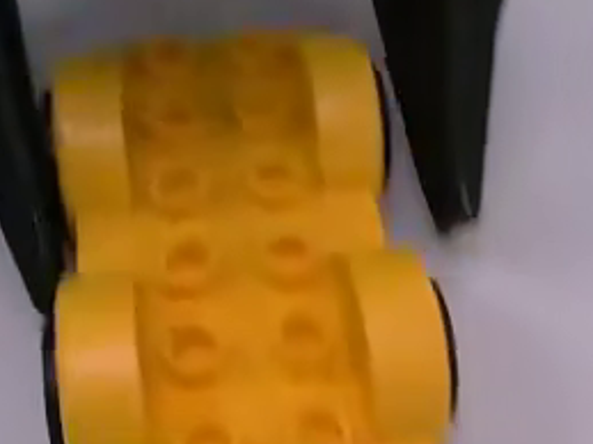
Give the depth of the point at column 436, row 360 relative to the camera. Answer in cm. 12.9 cm.
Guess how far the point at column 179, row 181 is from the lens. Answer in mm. 154 mm.
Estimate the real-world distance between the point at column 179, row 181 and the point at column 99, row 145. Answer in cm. 1.5 cm.
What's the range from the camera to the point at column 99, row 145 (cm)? 15.1 cm.
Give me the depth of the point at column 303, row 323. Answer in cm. 13.8 cm.
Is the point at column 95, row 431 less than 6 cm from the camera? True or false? False.
